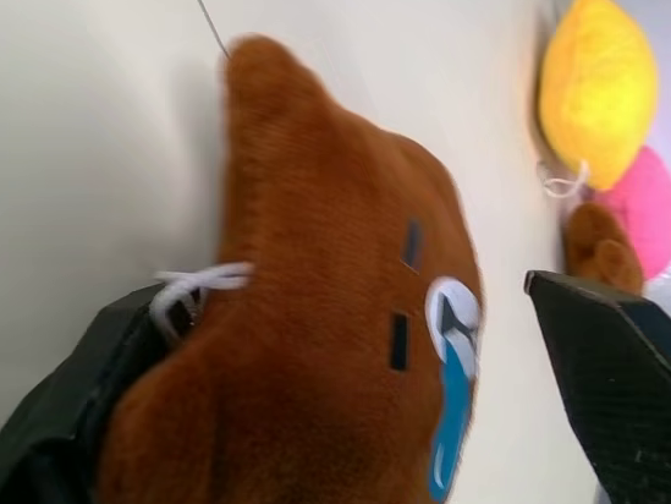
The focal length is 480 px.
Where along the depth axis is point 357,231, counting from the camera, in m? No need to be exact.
About 0.09 meters from the camera.
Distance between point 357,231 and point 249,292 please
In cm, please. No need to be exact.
They're about 3 centimeters apart.
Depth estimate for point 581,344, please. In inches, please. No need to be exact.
Roughly 3 inches from the viewpoint.
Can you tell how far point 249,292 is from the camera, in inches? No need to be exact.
3 inches, roughly.
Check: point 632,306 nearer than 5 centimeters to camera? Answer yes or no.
No.
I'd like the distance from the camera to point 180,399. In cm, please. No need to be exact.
Looks like 6 centimeters.
